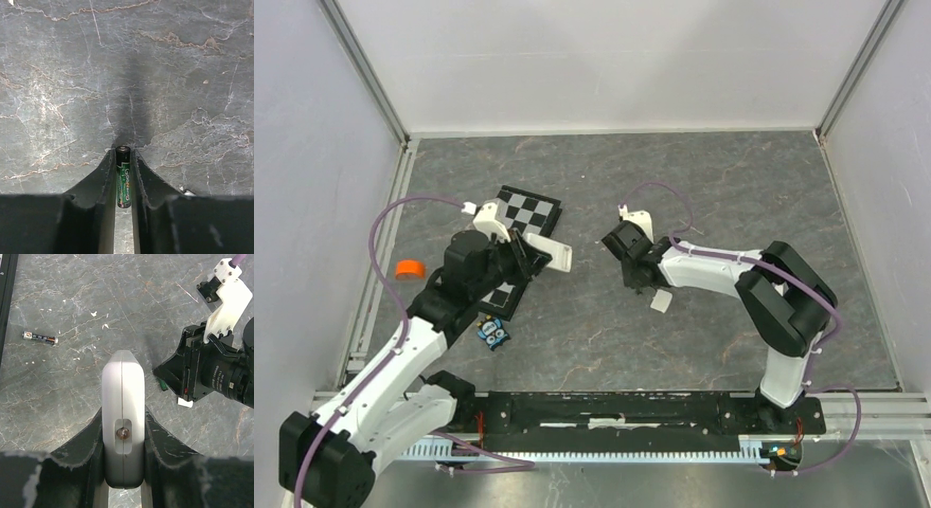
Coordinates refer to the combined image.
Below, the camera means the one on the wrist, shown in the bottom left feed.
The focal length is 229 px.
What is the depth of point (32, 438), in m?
0.27
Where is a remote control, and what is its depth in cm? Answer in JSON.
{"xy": [123, 397], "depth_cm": 8.7}
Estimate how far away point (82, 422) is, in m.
0.30
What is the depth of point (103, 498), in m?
0.09
